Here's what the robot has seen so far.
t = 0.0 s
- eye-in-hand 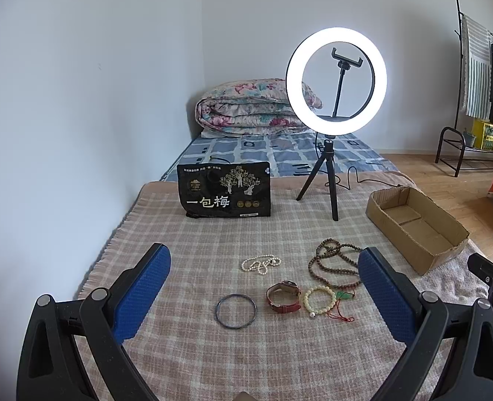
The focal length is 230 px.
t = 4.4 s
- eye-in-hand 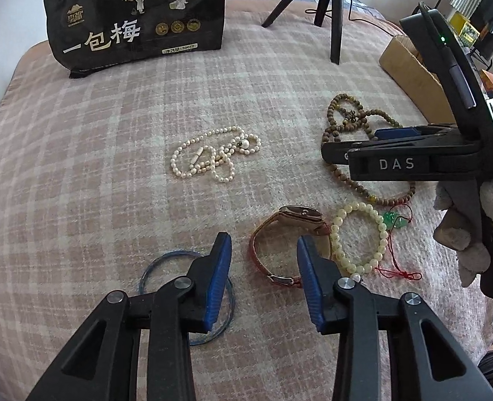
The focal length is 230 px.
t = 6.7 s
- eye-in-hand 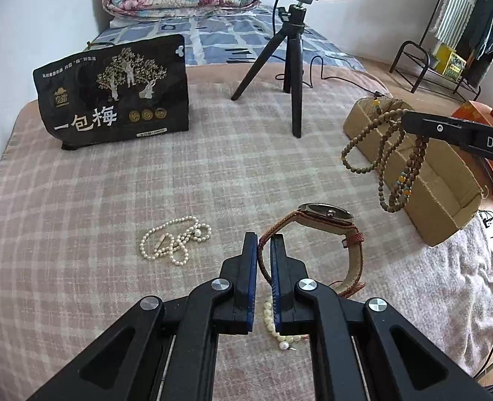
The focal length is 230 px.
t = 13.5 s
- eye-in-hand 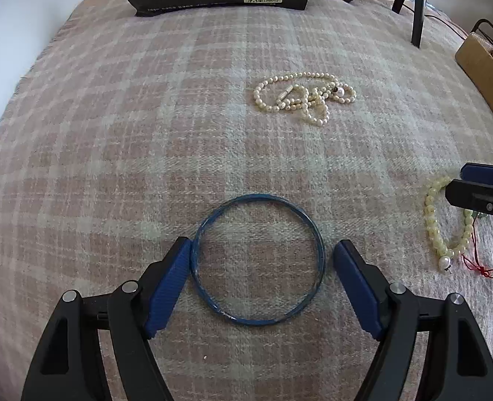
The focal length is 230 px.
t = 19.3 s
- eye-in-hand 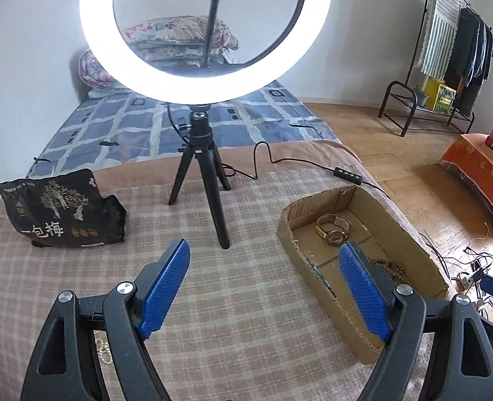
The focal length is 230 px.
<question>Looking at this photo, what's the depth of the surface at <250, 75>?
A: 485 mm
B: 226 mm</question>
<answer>B</answer>
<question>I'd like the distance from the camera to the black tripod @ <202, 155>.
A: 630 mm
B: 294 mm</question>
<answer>B</answer>
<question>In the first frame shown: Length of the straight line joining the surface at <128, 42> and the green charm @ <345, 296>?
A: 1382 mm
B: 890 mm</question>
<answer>B</answer>
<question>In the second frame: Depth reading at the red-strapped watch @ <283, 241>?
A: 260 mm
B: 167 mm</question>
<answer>B</answer>
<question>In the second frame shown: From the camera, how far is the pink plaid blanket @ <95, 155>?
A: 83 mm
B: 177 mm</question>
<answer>B</answer>
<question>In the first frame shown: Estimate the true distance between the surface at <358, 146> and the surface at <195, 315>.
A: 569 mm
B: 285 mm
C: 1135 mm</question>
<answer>C</answer>
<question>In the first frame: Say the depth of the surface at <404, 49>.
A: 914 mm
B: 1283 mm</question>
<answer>B</answer>
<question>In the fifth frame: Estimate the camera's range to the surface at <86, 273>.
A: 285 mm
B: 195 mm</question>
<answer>A</answer>
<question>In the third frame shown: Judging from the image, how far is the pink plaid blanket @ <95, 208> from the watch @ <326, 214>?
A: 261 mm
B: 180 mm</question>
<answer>A</answer>
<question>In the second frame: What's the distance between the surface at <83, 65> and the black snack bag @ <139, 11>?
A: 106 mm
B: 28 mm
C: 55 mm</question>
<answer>A</answer>
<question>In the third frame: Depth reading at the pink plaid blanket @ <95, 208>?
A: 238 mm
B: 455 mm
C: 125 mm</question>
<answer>A</answer>
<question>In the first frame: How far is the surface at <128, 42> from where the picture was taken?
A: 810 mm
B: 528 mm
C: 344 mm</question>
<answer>B</answer>
